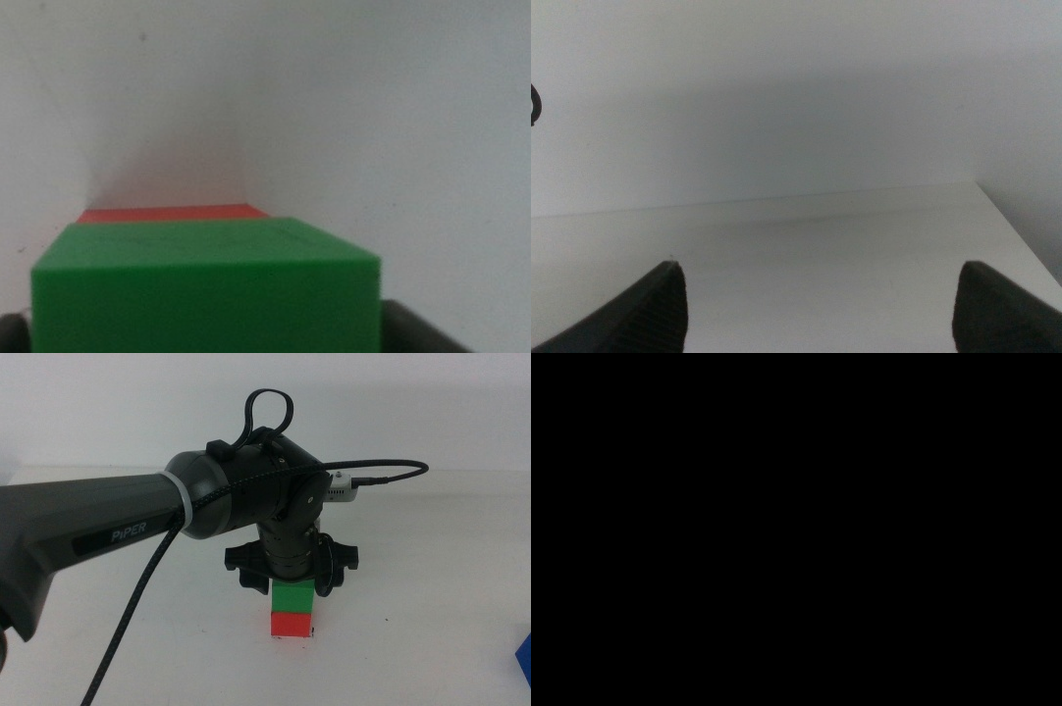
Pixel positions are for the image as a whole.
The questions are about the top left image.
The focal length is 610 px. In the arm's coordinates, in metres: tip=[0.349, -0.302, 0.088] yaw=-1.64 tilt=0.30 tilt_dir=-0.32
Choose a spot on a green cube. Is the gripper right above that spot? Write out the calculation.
Green cube: pixel (207, 324)
Where the gripper would land: (207, 344)
Offset right in the picture ≈ -0.003 m
Offset up in the picture ≈ 0.014 m
Picture right, in the arm's axes = (cos(yaw), sin(yaw)) = (cos(-1.64), sin(-1.64)) = (-0.069, -0.998)
Picture up, in the arm's axes = (-sin(yaw), cos(yaw)) = (0.998, -0.069)
Move = offset right × picture right + offset up × picture up = -0.003 × (-0.069, -0.998) + 0.014 × (0.998, -0.069) = (0.014, 0.002) m
Target = tip + move = (0.349, -0.302) + (0.014, 0.002) = (0.363, -0.300) m
Distance to move = √(0.014² + 0.002²) = 0.014 m
Lined up (within 0.02 m)? 0.014 < 0.02, so yes
